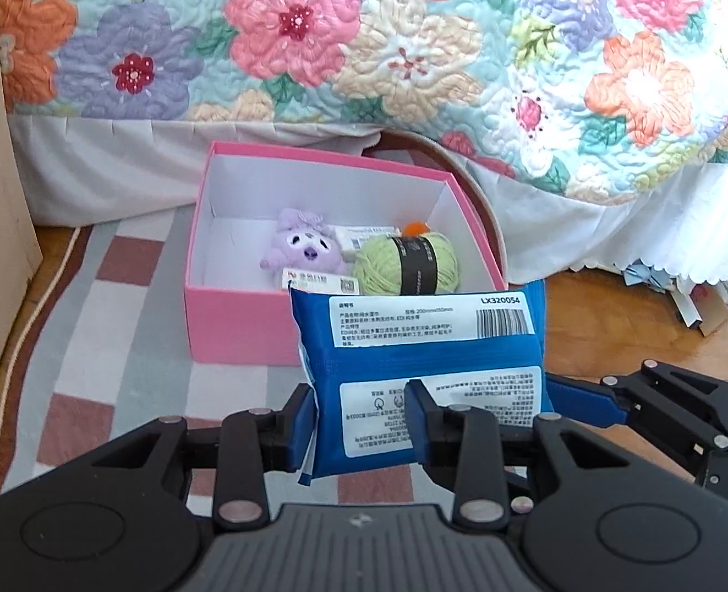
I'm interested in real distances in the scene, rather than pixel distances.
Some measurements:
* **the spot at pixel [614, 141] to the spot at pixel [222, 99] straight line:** 48 centimeters
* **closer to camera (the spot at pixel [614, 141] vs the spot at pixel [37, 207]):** the spot at pixel [37, 207]
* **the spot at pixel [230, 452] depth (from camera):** 8 centimeters
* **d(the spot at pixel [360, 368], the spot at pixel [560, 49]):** 42 centimeters
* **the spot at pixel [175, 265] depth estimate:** 42 centimeters
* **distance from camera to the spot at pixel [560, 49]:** 36 centimeters
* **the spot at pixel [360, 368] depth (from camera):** 16 centimeters
